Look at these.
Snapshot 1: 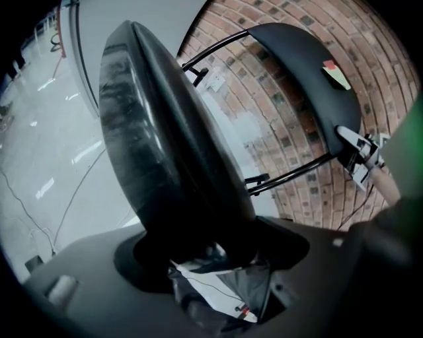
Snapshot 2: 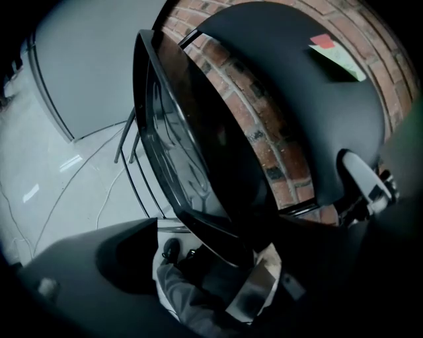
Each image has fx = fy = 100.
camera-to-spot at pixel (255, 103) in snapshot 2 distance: 188 millimeters
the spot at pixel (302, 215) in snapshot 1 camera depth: 418 millimeters
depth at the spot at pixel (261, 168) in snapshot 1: 488 millimeters
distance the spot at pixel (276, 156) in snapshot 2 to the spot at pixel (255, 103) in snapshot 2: 129 millimeters
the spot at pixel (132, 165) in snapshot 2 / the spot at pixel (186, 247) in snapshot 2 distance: 663 millimeters
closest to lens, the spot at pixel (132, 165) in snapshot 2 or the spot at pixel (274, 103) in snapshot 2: The spot at pixel (274, 103) in snapshot 2
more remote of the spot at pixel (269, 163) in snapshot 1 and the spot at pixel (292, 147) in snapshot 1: The spot at pixel (269, 163) in snapshot 1
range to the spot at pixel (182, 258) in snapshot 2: 555 millimeters
